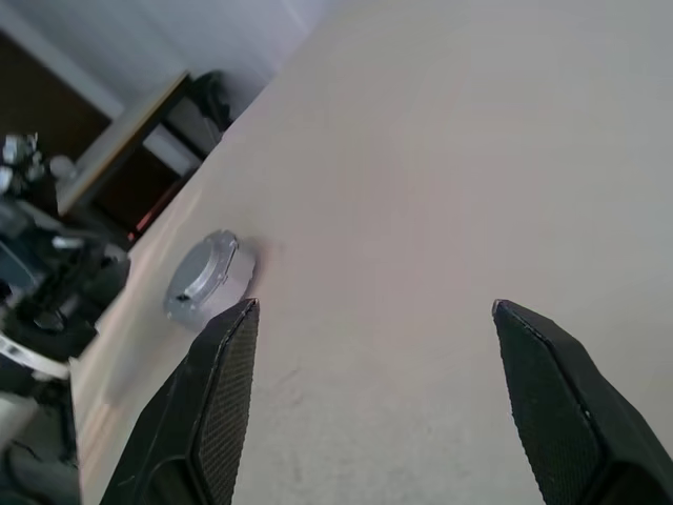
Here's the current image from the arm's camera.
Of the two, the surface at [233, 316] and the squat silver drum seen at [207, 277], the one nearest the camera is the surface at [233, 316].
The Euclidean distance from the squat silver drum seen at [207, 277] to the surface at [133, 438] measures 263 mm.
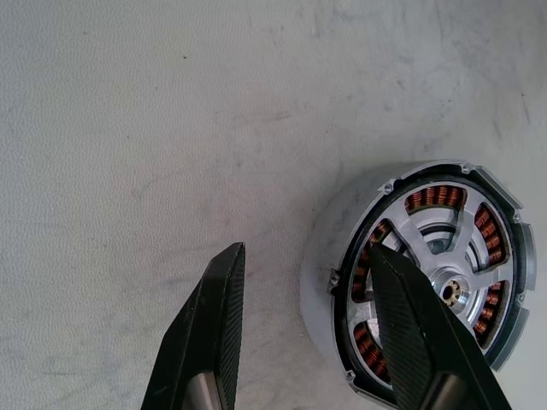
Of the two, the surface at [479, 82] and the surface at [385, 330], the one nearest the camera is the surface at [385, 330].
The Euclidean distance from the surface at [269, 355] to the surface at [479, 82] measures 156 mm.
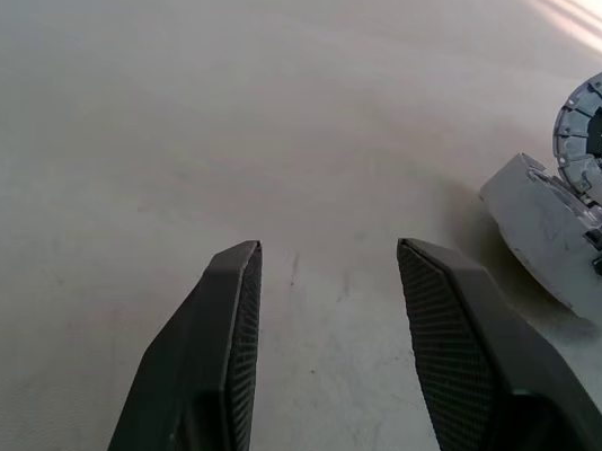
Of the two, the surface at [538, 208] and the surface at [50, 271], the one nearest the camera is the surface at [50, 271].
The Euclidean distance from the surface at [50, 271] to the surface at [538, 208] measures 194 mm.
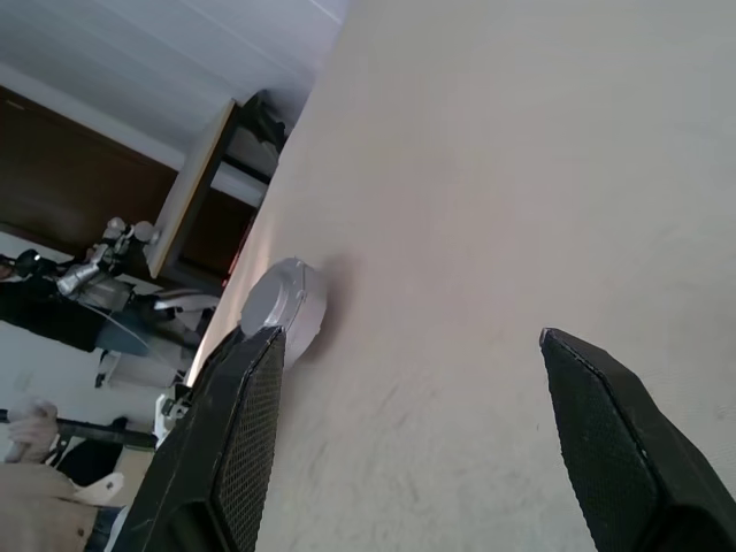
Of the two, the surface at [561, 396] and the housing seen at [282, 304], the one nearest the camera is the surface at [561, 396].
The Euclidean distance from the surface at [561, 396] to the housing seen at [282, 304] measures 257 mm.
